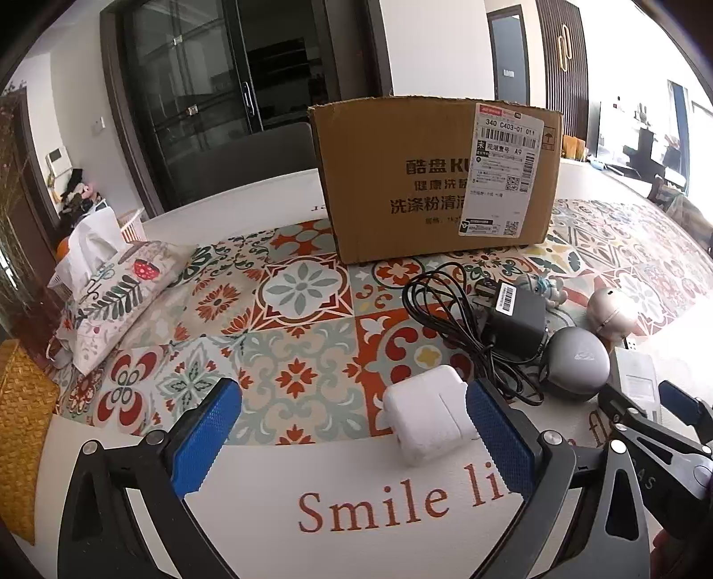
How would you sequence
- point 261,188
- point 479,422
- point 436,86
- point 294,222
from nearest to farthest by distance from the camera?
point 479,422
point 294,222
point 261,188
point 436,86

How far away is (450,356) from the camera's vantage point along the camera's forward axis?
179mm

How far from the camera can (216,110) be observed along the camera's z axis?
3.608 ft

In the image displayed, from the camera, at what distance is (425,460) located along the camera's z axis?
12.0cm

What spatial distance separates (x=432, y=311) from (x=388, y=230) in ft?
0.27

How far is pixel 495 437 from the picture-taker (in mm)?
79

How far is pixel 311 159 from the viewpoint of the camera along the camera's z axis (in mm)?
602

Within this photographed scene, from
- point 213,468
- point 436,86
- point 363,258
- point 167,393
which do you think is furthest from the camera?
point 436,86

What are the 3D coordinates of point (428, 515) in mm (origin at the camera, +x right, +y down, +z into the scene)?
(39, 111, 107)

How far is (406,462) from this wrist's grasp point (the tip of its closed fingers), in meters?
0.06

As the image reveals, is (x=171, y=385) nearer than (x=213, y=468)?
No

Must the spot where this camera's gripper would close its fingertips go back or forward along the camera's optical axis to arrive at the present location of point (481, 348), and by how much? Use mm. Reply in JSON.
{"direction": "forward", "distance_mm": 21}

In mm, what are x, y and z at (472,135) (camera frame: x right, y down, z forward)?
(96, -135, 176)

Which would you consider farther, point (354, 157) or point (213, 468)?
point (354, 157)

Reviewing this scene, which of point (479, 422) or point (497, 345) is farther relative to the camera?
point (497, 345)

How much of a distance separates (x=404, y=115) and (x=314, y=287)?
17.0 cm

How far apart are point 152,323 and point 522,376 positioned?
1.171 feet

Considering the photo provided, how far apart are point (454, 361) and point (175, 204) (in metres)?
1.87

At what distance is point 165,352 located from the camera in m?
0.22

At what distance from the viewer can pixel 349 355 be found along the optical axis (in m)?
0.19

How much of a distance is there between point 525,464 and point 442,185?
0.21 meters

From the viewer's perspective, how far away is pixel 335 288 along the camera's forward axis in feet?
0.82

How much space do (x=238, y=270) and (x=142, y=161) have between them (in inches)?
65.01

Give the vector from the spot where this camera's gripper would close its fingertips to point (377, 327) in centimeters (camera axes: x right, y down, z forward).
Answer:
(1.9, -1.6, 7.9)

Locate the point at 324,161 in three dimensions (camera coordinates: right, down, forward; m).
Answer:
(-0.023, -0.110, 0.192)

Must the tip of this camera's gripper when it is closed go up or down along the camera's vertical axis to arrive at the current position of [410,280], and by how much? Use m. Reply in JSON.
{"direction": "up", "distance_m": 0.054}

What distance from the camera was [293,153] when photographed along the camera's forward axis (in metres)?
0.60
